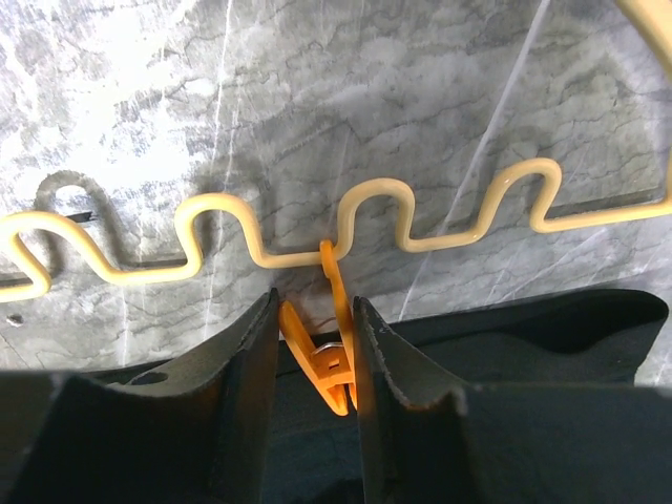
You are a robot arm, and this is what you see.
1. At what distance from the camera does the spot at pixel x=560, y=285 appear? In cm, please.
Approximately 16.9 cm
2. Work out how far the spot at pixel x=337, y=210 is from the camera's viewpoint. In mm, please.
Approximately 135 mm
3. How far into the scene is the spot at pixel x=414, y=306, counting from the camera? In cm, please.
Approximately 16.4 cm
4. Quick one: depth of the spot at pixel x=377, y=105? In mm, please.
Approximately 118 mm
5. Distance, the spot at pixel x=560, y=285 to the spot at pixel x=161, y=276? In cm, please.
Approximately 15.5 cm
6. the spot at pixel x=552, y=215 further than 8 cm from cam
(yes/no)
Yes
